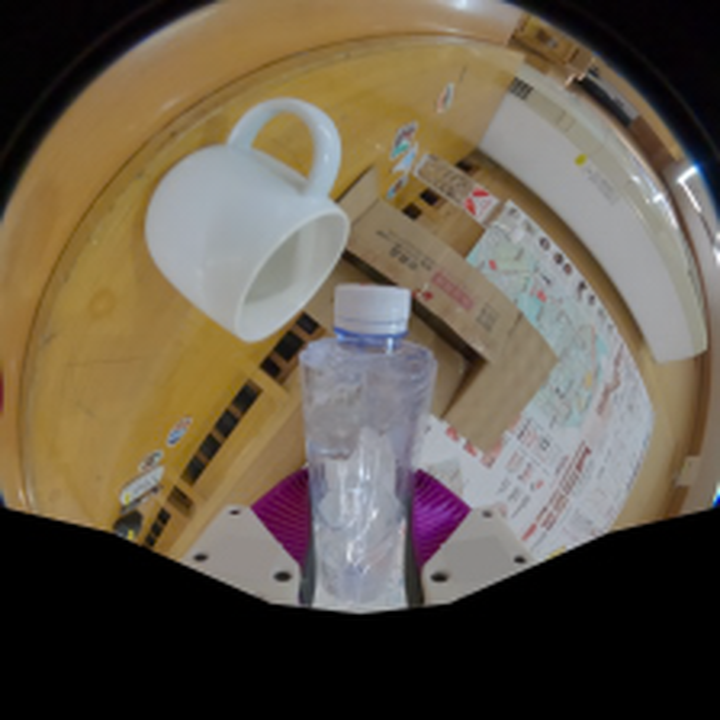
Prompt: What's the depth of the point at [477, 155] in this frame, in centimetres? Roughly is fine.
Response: Approx. 66cm.

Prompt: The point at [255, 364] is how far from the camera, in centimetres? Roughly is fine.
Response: Approx. 51cm.

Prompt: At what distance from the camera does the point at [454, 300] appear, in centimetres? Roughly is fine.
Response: Approx. 38cm.

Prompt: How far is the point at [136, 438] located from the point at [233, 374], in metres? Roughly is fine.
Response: Approx. 0.21m.

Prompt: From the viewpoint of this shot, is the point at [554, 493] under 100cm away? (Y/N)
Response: Y.

